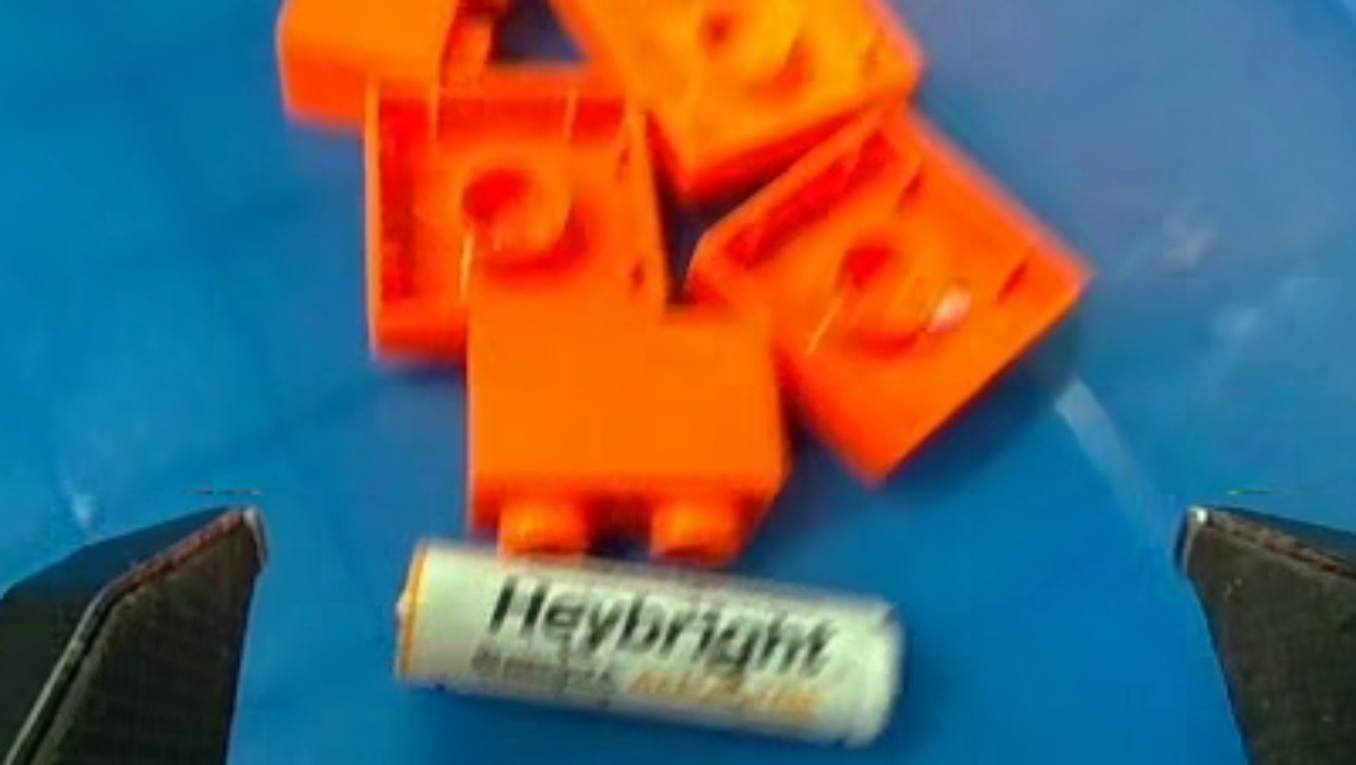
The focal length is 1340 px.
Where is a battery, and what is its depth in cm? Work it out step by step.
Position in the image: (630, 641)
Edge pixels: (399, 608), (898, 676)
Size in the image = sqrt((898 - 399)^2 + (676 - 608)^2) = 504 px
True size: about 4.8 cm
Depth = focal length * true size / size in the image = 1340 * 4.8 / 504 = 12.8 cm
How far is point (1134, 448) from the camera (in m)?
0.155
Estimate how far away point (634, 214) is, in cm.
15.0
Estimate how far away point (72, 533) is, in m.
0.139
